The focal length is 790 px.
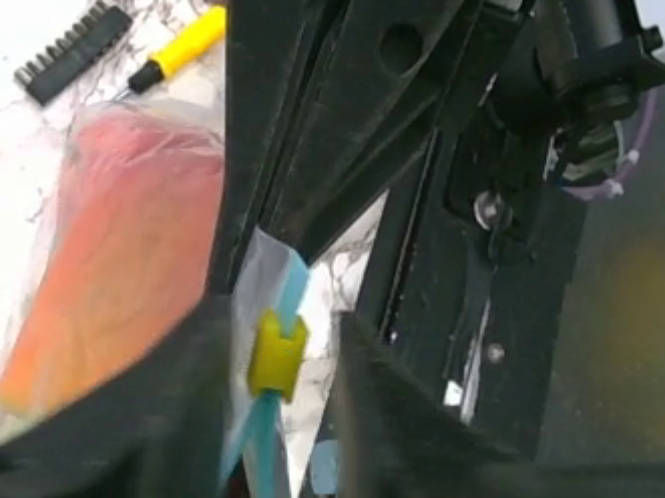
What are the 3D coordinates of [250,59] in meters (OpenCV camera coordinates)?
(-0.016, -0.036, 0.147)

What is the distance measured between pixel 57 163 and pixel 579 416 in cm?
38.0

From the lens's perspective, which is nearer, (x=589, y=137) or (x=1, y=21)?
(x=1, y=21)

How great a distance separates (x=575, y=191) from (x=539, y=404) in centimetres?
16.1

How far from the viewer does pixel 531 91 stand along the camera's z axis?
51.8 centimetres

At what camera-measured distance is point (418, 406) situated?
0.095 metres

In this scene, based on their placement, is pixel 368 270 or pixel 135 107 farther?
pixel 368 270

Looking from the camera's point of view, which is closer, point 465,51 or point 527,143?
point 465,51

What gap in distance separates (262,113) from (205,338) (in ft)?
0.162

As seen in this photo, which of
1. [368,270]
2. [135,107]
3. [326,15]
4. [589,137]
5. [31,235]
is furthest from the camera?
[589,137]

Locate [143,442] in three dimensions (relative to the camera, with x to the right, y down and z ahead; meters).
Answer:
(-0.020, 0.020, 0.083)

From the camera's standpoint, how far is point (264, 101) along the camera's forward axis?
0.490 ft

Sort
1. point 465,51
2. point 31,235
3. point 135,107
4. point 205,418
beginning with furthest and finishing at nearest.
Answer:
point 135,107, point 31,235, point 465,51, point 205,418

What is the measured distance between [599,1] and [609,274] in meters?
0.218

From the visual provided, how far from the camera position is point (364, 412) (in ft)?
0.307

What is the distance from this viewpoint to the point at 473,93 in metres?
0.188

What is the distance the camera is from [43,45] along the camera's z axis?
44.7cm

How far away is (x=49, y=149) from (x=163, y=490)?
0.385 meters

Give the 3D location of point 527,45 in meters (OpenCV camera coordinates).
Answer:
(0.127, -0.134, 0.515)

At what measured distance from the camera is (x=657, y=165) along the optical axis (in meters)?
0.628

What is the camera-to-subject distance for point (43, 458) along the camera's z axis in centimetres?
7.6

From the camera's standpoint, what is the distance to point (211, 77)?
1.599 feet

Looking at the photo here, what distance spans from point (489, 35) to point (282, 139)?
52 millimetres
